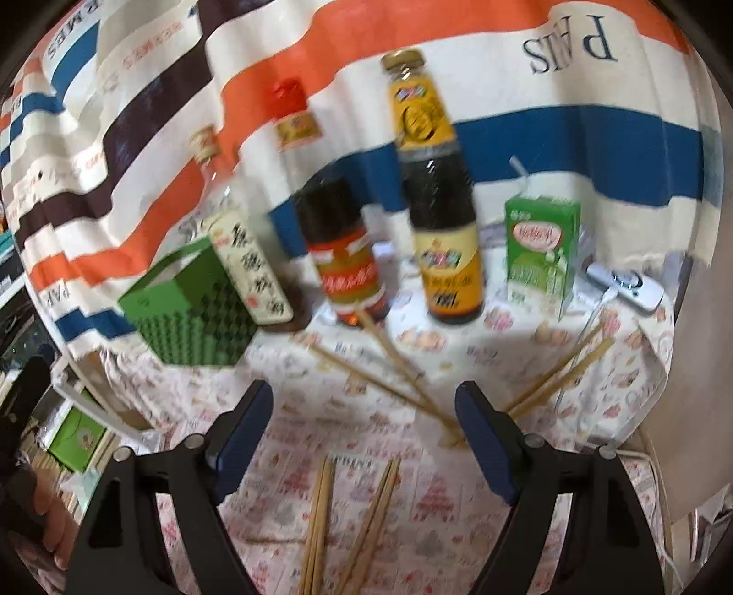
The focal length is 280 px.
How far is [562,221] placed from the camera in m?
0.173

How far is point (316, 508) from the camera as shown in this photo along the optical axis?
0.265 metres

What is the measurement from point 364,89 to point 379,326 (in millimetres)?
228

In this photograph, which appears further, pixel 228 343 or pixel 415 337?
pixel 228 343

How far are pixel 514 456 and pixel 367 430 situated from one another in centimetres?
31.6

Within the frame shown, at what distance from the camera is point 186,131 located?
24.1cm

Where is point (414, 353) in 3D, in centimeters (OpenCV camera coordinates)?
(4.8, 4.2, 26.5)

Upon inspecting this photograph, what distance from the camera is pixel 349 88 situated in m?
0.175

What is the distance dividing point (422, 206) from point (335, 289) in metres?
0.117

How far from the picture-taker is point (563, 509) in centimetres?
17.8

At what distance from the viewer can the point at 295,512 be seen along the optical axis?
268mm

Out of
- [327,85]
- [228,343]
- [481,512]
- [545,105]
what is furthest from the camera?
[228,343]

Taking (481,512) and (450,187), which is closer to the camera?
(450,187)

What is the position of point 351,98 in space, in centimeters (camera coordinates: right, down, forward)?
(-1.1, -17.2, 18.2)

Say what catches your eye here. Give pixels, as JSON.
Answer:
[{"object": "clear plastic cup", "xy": [448, 437]}]

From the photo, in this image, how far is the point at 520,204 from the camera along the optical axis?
19.7 cm

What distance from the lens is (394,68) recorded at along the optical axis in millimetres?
146

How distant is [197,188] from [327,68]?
245 millimetres
